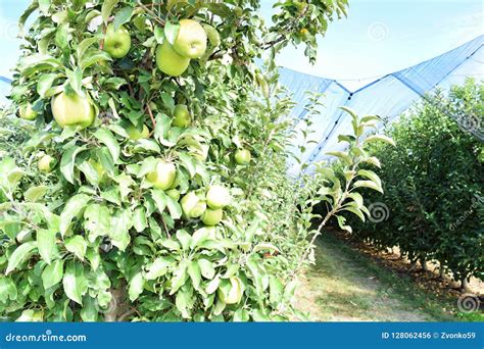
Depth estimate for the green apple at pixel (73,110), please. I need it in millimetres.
1099 millimetres.
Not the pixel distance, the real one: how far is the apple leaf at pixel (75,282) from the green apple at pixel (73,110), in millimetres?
301 millimetres.
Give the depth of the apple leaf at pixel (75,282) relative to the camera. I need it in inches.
44.7 inches.
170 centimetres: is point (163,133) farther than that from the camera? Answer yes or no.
No.
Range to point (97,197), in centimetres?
115.8 centimetres.
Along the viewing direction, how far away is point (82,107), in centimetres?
110.9 centimetres.
